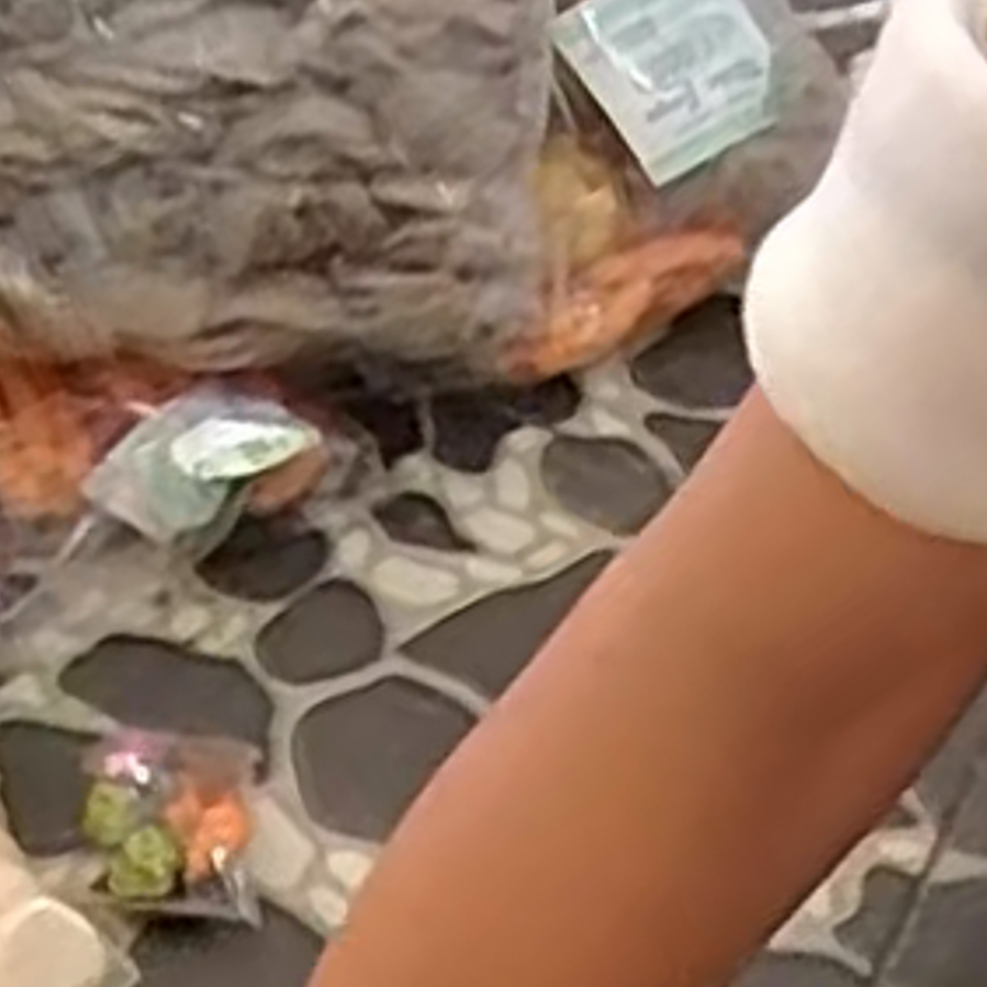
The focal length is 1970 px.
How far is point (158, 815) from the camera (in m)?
0.651
